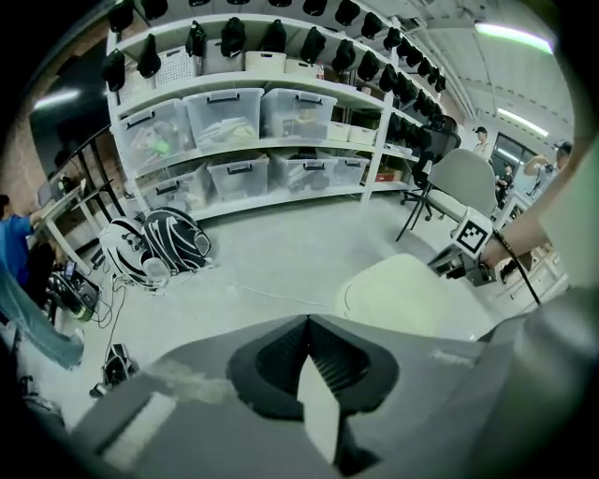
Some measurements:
So how far away from us is point (210, 306) in this picture? Roughly is fine. Tell me briefly.
Maybe 608 millimetres.

From the viewpoint of this shot, is point (225, 283) under 500 millimetres away?
no

Quick one: depth of point (430, 225)? Roughly is fine. Tell me briefly.
Depth: 1233 millimetres.

Say the depth of point (339, 268). Roughly is fine. Tell me briefly.
813 millimetres.

Work out how far point (372, 144) is from the camera's viewpoint. Roughly is fine. Tell me briefly.
That's 1052 millimetres.

Estimate the camera's range to point (185, 214). Roughly is fine. Tell me briefly.
That's 655 millimetres.

